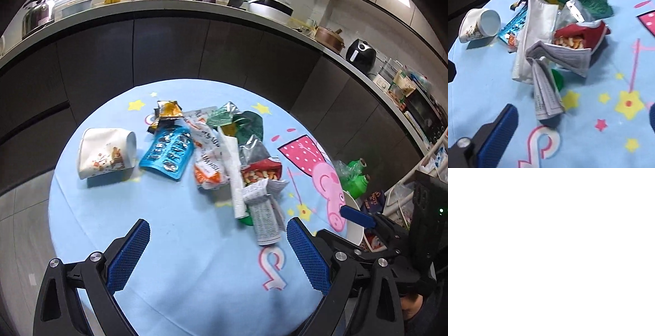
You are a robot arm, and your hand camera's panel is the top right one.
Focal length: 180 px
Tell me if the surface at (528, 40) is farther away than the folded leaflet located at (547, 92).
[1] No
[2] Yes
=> 2
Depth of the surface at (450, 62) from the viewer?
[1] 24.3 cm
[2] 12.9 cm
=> 2
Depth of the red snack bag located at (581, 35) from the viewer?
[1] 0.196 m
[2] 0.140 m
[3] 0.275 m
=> 1
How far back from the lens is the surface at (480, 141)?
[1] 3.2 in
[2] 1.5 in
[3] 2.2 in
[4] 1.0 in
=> 1
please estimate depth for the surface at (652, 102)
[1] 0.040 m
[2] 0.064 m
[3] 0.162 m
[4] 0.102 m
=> 3
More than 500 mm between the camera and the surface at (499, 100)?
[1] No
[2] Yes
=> 1
